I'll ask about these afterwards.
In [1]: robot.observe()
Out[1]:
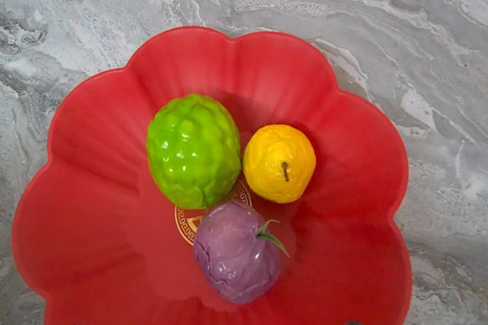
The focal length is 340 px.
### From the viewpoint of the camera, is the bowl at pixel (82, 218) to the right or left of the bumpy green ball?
left

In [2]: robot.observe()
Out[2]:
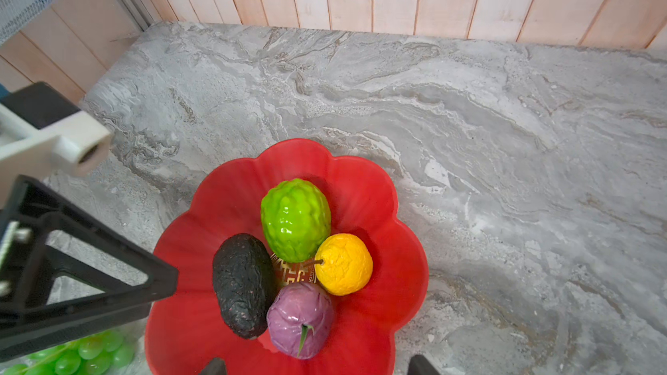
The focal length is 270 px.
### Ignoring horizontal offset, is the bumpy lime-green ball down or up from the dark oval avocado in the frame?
up

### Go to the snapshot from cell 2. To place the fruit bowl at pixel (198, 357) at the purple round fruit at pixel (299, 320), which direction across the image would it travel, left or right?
right

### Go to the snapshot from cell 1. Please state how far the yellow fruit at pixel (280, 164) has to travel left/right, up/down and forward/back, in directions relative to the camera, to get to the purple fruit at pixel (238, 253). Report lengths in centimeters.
left by 2.7cm, down by 4.8cm and back by 1.4cm

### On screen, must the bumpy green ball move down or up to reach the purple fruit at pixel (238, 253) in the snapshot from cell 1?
down

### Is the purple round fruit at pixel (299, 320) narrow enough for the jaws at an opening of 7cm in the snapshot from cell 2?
yes

